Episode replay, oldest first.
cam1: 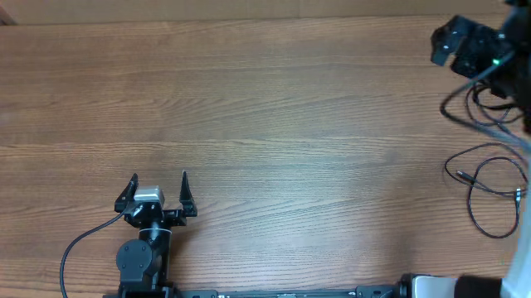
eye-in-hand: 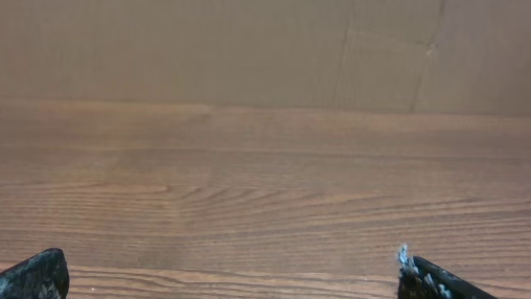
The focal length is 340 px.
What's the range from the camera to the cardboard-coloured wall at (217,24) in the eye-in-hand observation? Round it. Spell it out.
Fifty-six centimetres
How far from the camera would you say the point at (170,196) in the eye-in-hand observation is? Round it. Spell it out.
Thirty-eight centimetres
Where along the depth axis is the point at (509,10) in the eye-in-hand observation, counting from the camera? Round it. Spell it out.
Fifty-seven centimetres
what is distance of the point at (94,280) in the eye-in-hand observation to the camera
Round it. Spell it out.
Twenty-eight centimetres
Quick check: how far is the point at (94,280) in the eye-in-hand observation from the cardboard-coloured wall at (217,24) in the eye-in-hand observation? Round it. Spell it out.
Forty-three centimetres
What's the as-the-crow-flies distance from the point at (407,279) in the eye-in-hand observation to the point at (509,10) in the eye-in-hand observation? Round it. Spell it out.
Sixty-four centimetres
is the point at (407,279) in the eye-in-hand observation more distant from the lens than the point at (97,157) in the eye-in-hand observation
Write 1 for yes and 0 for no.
0
